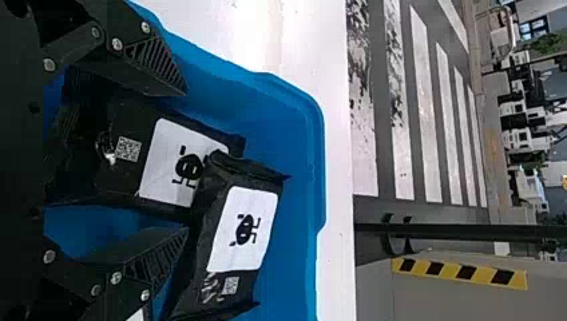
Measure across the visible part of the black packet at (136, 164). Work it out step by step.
Real size ≈ 7.6 cm
Opposite edges: (123, 206), (158, 101)
Size in the image = √((158 − 123)² + (206 − 101)²) = 111 px
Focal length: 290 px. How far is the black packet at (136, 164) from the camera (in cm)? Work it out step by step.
Depth = focal length × real size ÷ size in the image = 290 × 7.6 ÷ 111 = 19.9 cm
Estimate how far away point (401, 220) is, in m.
2.412
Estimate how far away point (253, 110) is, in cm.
26.3
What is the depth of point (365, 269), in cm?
188.9
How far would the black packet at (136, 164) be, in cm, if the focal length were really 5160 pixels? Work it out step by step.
Depth = focal length × real size ÷ size in the image = 5160 × 7.6 ÷ 111 = 353.3 cm
